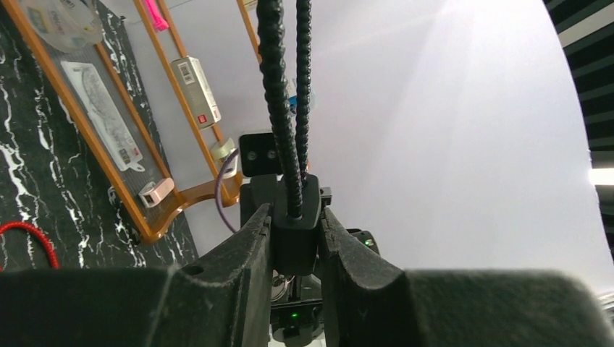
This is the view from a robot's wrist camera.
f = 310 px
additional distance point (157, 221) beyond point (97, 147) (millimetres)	97
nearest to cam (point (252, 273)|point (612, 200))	point (252, 273)
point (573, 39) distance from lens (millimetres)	2039
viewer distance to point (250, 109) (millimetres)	787
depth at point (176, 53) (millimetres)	557
